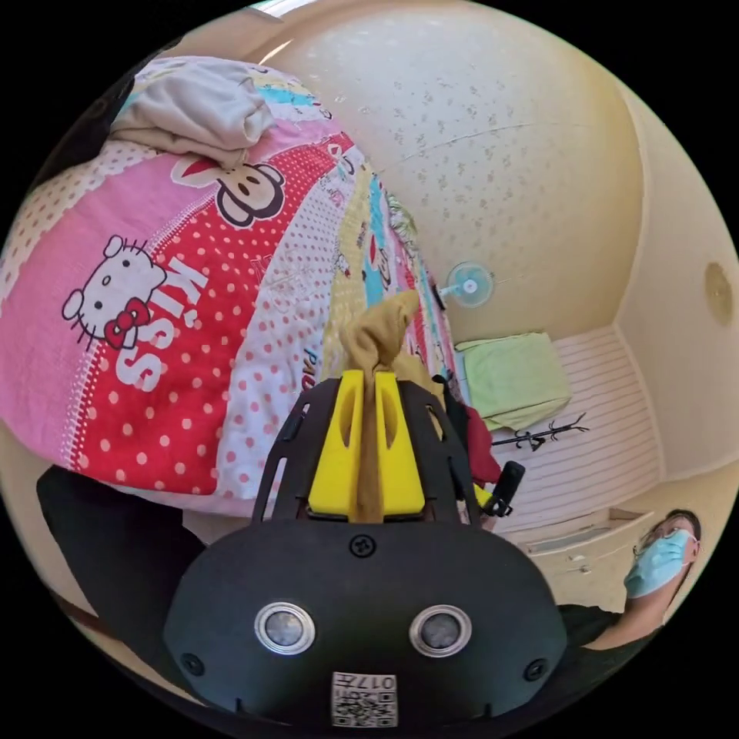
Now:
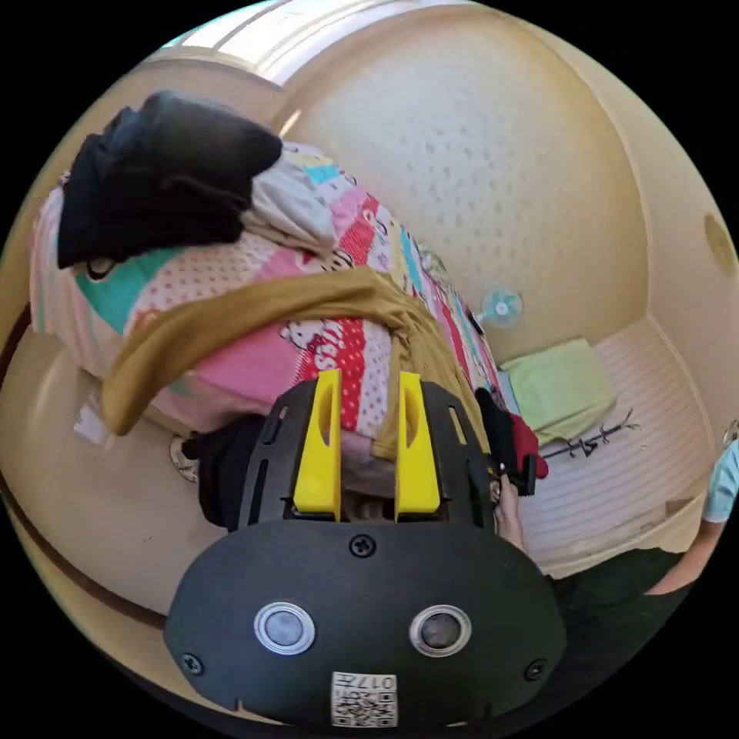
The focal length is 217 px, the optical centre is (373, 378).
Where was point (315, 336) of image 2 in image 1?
[130, 305]
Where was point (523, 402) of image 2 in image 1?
[475, 388]
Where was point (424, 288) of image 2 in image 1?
[387, 245]
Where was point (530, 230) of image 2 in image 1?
[518, 211]
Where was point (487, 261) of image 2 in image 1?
[464, 232]
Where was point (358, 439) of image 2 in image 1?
[222, 508]
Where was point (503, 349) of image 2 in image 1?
[462, 330]
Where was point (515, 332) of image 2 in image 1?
[478, 314]
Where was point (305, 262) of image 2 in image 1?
[188, 173]
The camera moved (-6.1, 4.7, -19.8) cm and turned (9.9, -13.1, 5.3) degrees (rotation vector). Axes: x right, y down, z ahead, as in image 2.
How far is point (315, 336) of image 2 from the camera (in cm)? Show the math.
Same point in image 1: (130, 305)
Lens distortion: too large to triangulate
Estimated depth ≈ 33.0 cm
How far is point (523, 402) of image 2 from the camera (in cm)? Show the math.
Same point in image 1: (475, 388)
Lens distortion: too large to triangulate
Estimated depth ≈ 211.4 cm
